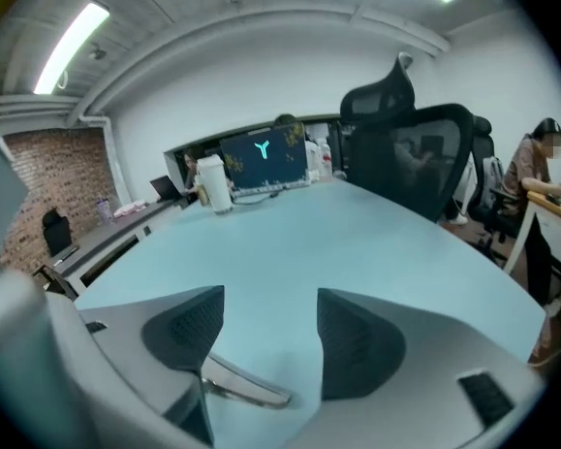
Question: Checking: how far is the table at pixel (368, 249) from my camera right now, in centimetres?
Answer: The depth is 22.5 cm.

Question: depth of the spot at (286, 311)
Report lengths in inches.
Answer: Maybe 6.3 in.

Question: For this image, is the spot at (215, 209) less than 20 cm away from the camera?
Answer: nope

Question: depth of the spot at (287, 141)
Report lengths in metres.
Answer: It's 0.536 m away.

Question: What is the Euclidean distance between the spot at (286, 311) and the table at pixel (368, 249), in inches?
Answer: Roughly 6.4 in in a straight line.

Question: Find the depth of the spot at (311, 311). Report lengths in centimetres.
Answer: 15.4 cm.

